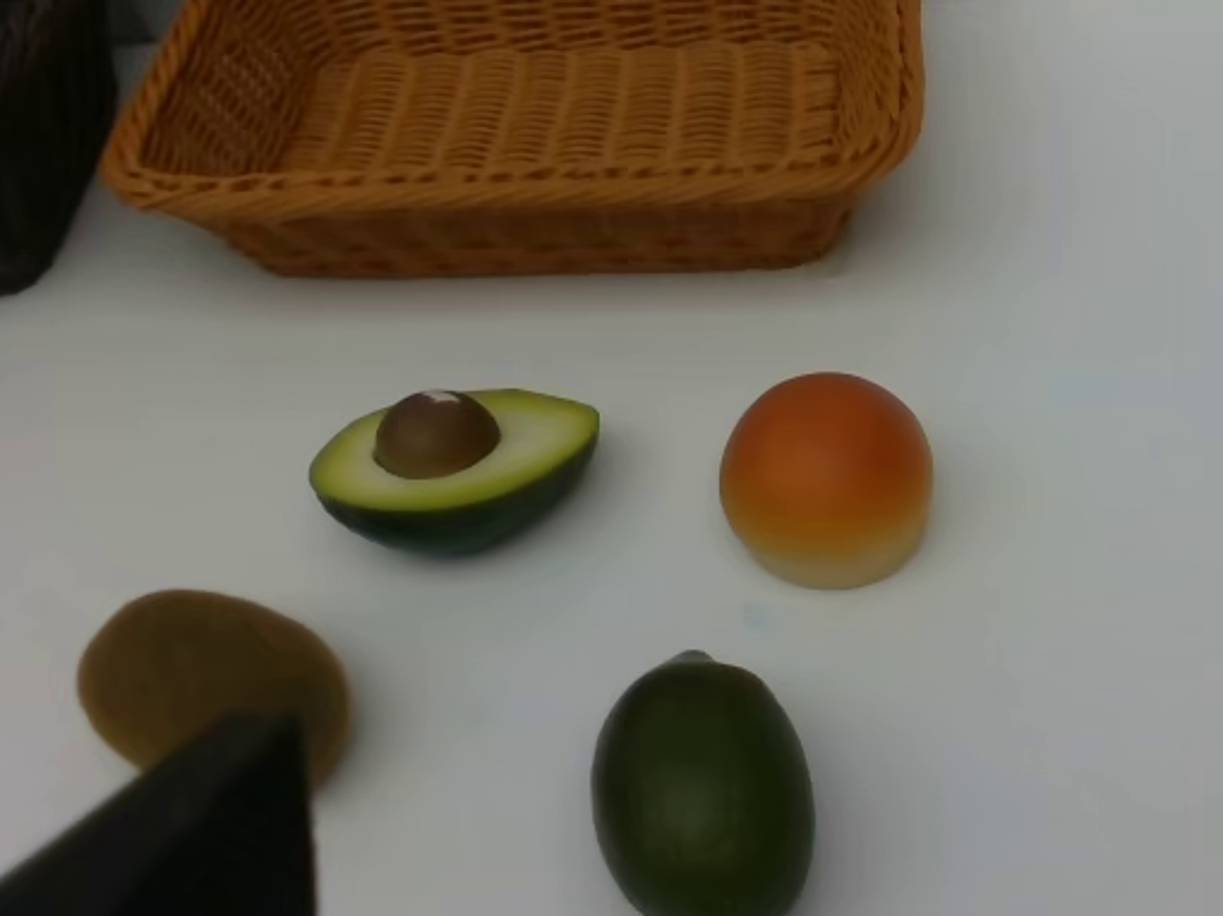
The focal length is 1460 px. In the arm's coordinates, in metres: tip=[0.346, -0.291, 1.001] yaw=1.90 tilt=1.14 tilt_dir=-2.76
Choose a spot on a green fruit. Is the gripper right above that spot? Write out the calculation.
Green fruit: pixel (706, 794)
Going straight down, the gripper lands: below the image
Gap right in the image ~ -0.026 m
Gap up in the image ~ 0.108 m
Image right, in the arm's axes = (cos(yaw), sin(yaw)) = (cos(1.90), sin(1.90)) = (-0.323, 0.946)
Image up, in the arm's axes = (-sin(yaw), cos(yaw)) = (-0.946, -0.323)
Move = gap right * image right + gap up * image up = -0.026 * (-0.323, 0.946) + 0.108 * (-0.946, -0.323) = (-0.094, -0.059) m
Goal = tip + move = (0.346, -0.291) + (-0.094, -0.059) = (0.252, -0.350) m
Length of the move = sqrt((-0.094)**2 + (-0.059)**2) = 0.111 m
Lined up (within 0.02 m)? 0.111 >= 0.02, so no
